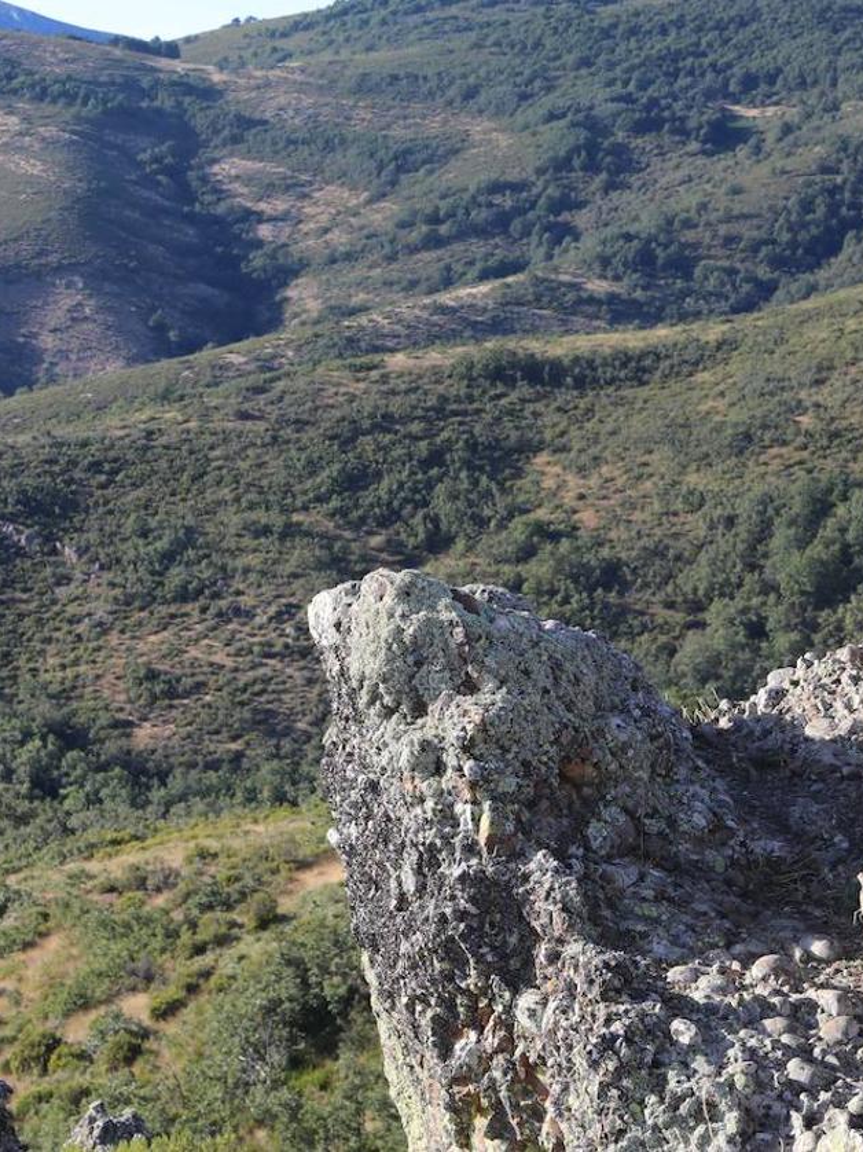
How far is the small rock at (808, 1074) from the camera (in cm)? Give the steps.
Edge pixels: (786, 1063), (830, 1082)
Physical size ≈ 16.6 cm
Size in pixels = √((830 - 786)² + (1082 - 1063)²) = 48 px
Focal length ≈ 1280 px
Depth = focal length · physical size / size in pixels = 1280 · 16.6 / 48 = 442.7 cm
